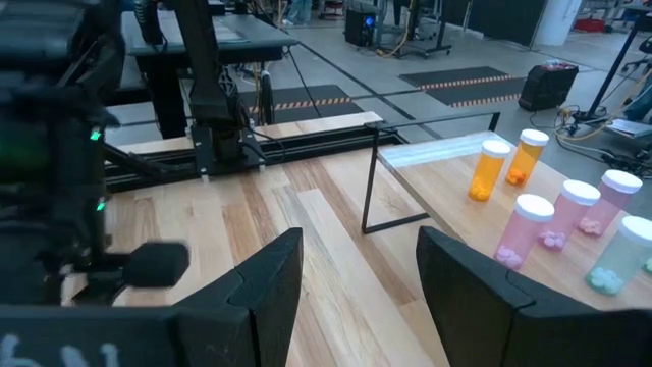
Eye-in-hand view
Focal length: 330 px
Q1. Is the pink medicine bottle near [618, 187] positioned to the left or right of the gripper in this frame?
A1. In the photo, the pink medicine bottle near [618, 187] is found to the right of the gripper.

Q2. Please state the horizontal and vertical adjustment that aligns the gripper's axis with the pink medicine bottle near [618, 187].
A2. The alignment correction needed for the pink medicine bottle near [618, 187] in the end effector's frame is 9.4 inches right and 1.8 inches down.

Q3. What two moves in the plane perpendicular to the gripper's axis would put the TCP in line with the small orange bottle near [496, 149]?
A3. In the gripper's own frame, pointing the fingers straight at the small orange bottle near [496, 149] calls for a shift of 6.0 inches right and 1.0 inches down.

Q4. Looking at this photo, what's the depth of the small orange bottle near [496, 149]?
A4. The range from the camera to the small orange bottle near [496, 149] is 12.8 inches.

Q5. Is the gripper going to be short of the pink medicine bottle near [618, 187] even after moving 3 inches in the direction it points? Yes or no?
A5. yes

